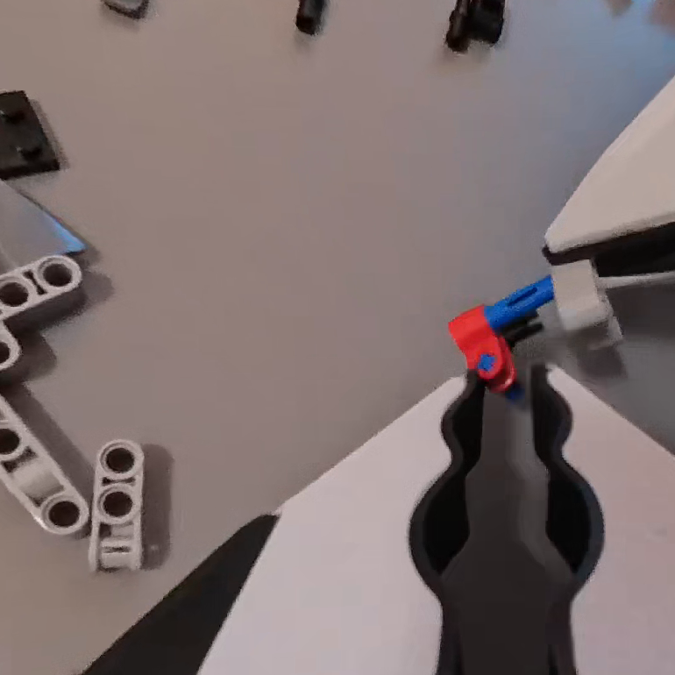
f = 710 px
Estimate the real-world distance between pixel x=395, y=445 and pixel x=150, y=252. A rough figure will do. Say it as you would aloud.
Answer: Eight centimetres
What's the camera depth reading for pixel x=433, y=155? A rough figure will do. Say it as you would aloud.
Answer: Nineteen centimetres
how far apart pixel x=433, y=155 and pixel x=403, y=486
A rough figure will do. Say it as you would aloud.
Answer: Eleven centimetres
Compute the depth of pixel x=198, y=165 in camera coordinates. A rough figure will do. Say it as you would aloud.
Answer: Seventeen centimetres
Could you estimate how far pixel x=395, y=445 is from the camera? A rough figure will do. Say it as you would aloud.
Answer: Eleven centimetres
